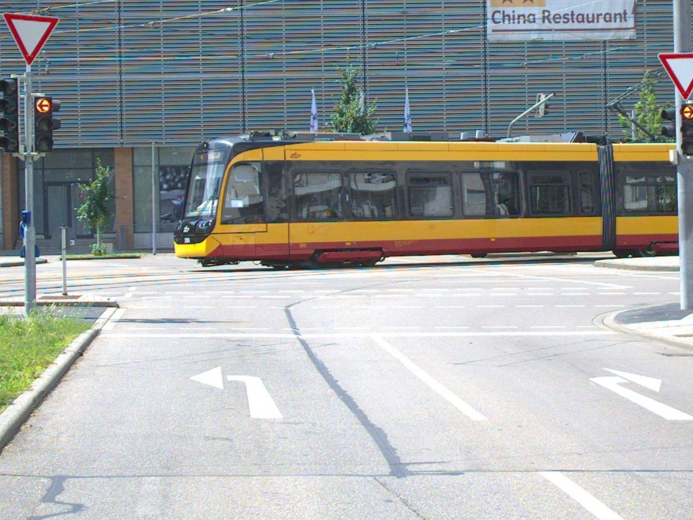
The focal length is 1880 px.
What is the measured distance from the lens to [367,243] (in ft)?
162

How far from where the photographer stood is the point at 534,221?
5228 cm

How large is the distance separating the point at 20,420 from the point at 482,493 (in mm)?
4180

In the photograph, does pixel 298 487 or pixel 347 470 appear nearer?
pixel 298 487

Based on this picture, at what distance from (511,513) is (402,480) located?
1317 mm

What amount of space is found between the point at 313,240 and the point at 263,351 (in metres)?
27.3

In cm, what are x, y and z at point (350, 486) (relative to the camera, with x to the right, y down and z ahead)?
(2, 131, 1100)

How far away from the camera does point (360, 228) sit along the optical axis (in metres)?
49.2

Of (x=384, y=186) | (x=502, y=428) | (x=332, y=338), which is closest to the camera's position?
(x=502, y=428)

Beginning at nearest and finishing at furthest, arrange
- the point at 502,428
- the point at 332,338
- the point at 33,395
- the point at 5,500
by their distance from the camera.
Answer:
1. the point at 5,500
2. the point at 502,428
3. the point at 33,395
4. the point at 332,338

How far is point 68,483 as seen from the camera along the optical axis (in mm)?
10948

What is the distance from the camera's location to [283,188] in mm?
48673

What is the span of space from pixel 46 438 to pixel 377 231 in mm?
36724

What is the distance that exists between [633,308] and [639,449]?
59.3 ft

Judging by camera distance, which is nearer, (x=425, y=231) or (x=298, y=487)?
(x=298, y=487)

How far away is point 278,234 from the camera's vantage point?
4815cm

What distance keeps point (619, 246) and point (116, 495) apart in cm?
4428

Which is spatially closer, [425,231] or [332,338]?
[332,338]

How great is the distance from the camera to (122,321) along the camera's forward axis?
2622 cm

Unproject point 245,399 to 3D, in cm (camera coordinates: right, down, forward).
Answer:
(-85, 116, 1581)

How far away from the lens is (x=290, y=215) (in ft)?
157

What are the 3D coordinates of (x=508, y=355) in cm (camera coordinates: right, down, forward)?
(179, 105, 2082)

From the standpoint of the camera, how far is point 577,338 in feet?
77.7
